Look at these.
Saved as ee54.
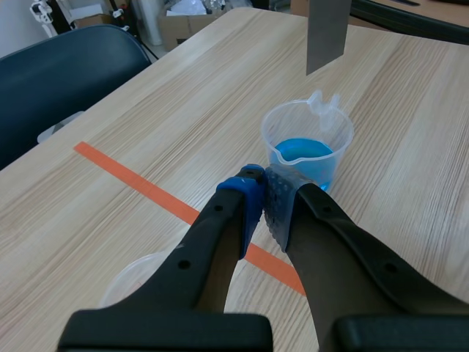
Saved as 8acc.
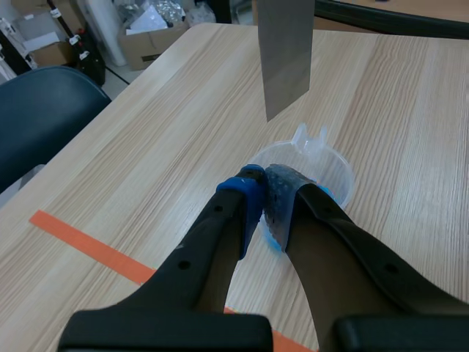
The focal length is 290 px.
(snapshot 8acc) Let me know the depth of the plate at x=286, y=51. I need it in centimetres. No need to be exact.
about 15 centimetres
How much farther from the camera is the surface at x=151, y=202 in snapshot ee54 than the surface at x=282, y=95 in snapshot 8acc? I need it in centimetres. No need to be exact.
20 centimetres
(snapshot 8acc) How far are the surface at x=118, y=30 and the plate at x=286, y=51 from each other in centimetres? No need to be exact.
about 209 centimetres
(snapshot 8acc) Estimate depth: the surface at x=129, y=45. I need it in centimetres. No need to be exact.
about 181 centimetres
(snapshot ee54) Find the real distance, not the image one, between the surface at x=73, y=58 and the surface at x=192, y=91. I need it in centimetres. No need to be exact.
about 25 centimetres
